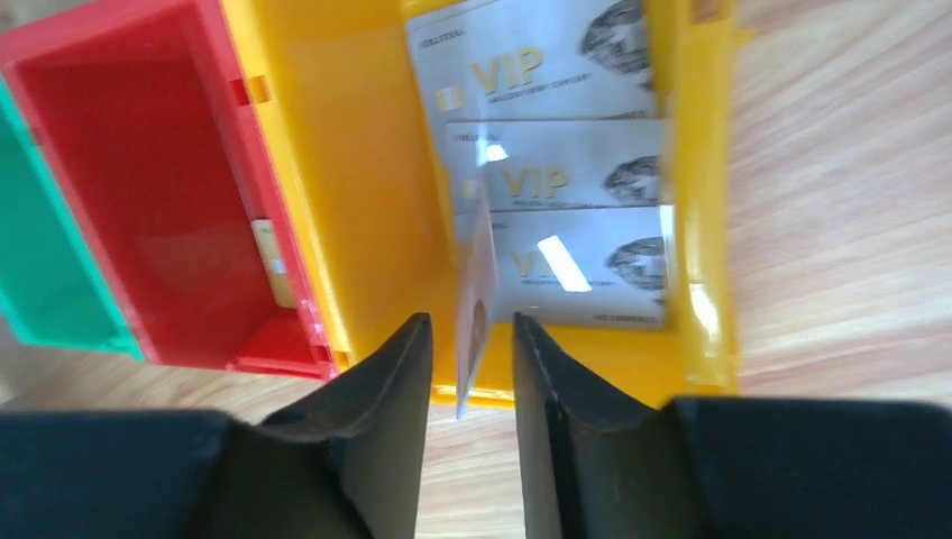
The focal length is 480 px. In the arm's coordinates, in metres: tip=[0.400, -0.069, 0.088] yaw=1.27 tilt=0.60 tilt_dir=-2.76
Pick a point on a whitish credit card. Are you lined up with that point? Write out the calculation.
Whitish credit card: at (579, 257)
Spot straight below the gripper: (521, 249)
Gap right in the picture ≈ 0.025 m
Gap up in the picture ≈ 0.000 m
Picture right, in the arm's axes = (cos(yaw), sin(yaw)) = (cos(1.27), sin(1.27)) = (0.296, 0.955)
Picture up, in the arm's axes = (-sin(yaw), cos(yaw)) = (-0.955, 0.296)
Move = gap right * picture right + gap up * picture up = 0.025 * (0.296, 0.955) + 0.000 * (-0.955, 0.296) = (0.007, 0.024) m
Goal = tip + move = (0.400, -0.069) + (0.007, 0.024) = (0.407, -0.045) m
Distance to move = sqrt(0.007^2 + 0.024^2) = 0.025 m
Lined up (within 0.02 m)? 0.025 >= 0.02, so no
